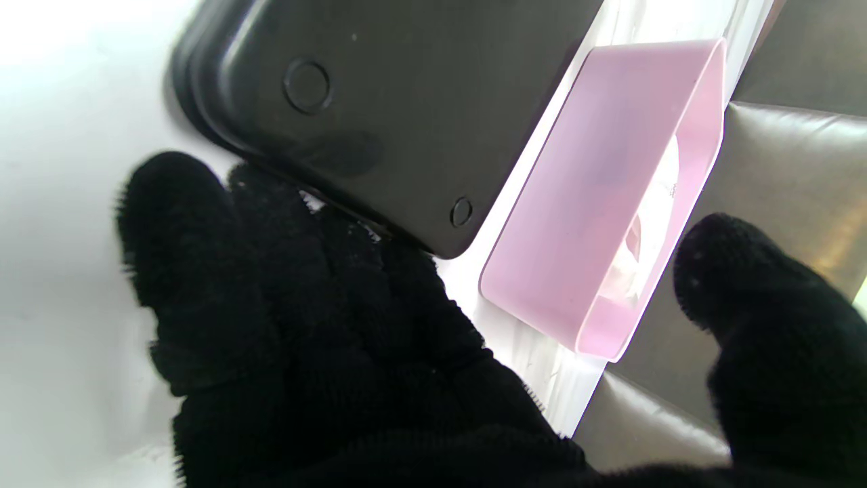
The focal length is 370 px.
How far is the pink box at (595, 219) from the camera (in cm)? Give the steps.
Real span: about 15.3 cm
Opposite edges: (543, 332), (680, 42)
Apparent span = sqrt((680 - 543)^2 + (332 - 42)^2) = 321 px
Depth = focal length * real span / apparent span = 370 * 15.3 / 321 = 17.6 cm
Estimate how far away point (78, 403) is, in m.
0.095
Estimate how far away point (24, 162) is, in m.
0.074
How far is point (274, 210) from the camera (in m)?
0.081
